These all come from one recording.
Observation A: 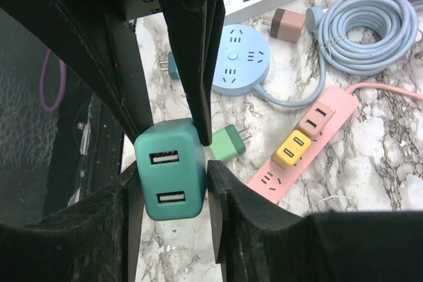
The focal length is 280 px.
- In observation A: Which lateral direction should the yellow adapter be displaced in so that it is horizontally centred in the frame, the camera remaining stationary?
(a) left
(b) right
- a
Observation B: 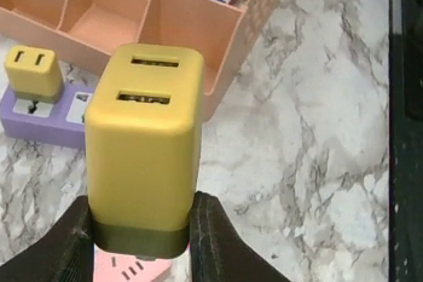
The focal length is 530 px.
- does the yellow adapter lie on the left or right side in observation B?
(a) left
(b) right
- a
